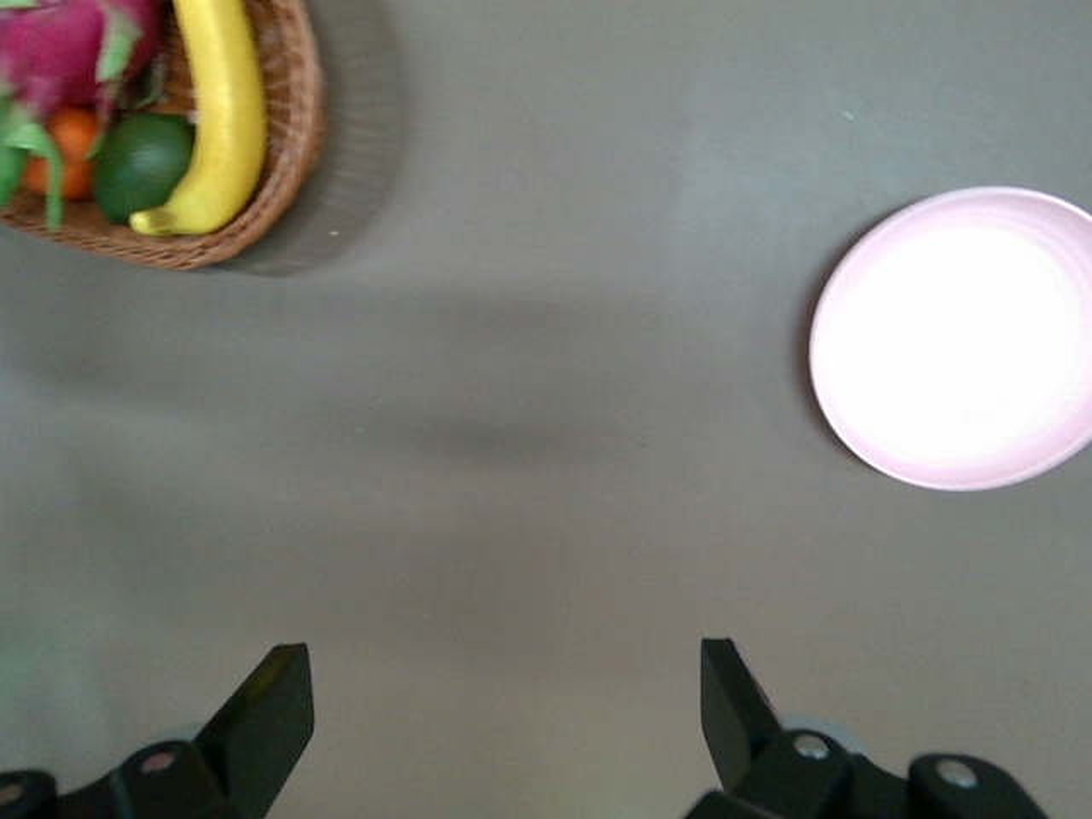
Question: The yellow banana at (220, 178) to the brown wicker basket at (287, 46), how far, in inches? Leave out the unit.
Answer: 3.9

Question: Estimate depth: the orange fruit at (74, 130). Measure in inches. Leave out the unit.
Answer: 17.5

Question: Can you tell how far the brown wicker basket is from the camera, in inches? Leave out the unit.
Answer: 16.2

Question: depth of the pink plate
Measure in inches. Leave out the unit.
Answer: 17.3

